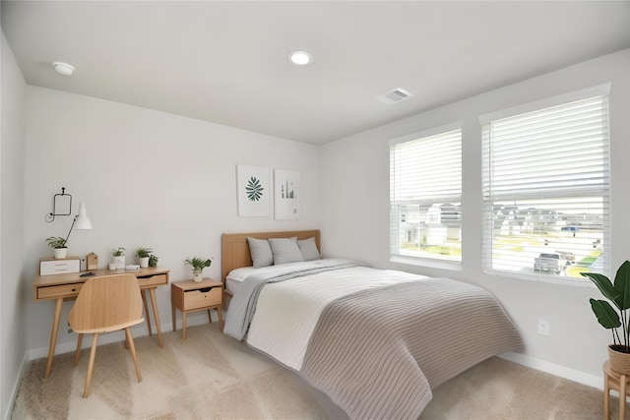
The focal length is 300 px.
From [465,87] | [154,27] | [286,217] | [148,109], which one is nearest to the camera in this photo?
[154,27]

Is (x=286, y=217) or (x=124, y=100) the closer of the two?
(x=124, y=100)

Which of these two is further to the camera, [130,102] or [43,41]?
[130,102]

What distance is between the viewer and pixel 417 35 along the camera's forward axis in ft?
6.43

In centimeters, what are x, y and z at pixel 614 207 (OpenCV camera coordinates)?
(214, -2, 216)

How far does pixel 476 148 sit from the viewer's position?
2.92 metres

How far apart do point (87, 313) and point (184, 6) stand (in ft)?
6.93

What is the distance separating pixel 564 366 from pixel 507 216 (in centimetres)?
123

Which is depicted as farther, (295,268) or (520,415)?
(295,268)

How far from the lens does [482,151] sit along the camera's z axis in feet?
9.46

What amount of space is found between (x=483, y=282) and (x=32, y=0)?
149 inches

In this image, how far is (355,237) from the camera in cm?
417

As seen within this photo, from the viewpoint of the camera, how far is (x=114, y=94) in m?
2.88

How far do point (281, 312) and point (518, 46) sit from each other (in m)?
2.63

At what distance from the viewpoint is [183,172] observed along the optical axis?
3492 millimetres

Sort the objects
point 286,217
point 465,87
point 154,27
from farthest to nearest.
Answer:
point 286,217 > point 465,87 > point 154,27

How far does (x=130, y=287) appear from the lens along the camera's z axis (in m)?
2.29

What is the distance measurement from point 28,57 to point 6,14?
56cm

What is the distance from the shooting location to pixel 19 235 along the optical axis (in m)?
2.37

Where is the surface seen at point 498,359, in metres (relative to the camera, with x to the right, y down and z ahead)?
(1.62, 1.32, 2.67)

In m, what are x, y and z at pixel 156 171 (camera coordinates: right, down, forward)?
(-1.74, -0.42, 3.31)

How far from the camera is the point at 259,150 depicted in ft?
13.6

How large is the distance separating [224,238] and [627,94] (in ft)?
12.6
